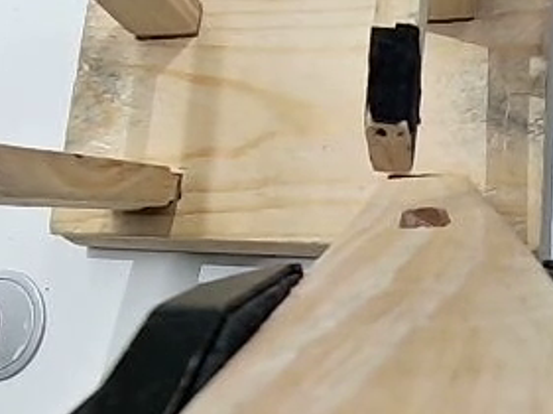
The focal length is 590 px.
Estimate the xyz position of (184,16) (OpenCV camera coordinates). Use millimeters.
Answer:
(-38, -83, 283)

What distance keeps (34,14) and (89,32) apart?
0.101 m

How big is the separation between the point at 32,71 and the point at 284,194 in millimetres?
206

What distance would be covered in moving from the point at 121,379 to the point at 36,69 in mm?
351

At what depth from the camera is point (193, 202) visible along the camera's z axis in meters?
0.271

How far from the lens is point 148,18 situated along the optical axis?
0.288m

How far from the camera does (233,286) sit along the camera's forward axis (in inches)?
3.47

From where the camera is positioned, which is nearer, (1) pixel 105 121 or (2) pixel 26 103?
(1) pixel 105 121

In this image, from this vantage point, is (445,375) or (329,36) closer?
(445,375)

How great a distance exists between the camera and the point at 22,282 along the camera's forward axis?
14.05 inches

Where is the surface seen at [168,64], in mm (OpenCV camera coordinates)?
(-46, -64, 293)

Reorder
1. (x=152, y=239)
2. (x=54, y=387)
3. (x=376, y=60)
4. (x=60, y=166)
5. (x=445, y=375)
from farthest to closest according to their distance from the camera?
1. (x=54, y=387)
2. (x=152, y=239)
3. (x=60, y=166)
4. (x=376, y=60)
5. (x=445, y=375)

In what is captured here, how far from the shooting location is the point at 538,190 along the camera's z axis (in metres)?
0.213

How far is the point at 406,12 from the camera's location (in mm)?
129

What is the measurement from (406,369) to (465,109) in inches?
7.42

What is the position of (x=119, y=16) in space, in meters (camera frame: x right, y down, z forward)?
(-0.066, -0.083, 0.290)

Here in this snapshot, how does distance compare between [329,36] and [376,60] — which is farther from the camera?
[329,36]

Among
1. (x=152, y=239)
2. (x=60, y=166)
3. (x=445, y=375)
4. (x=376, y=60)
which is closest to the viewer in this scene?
(x=445, y=375)

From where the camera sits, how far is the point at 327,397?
5.7cm

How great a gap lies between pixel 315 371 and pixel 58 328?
30.5 cm

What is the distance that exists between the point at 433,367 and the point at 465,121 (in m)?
0.185

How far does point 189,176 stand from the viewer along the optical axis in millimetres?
274

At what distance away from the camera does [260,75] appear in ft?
0.889
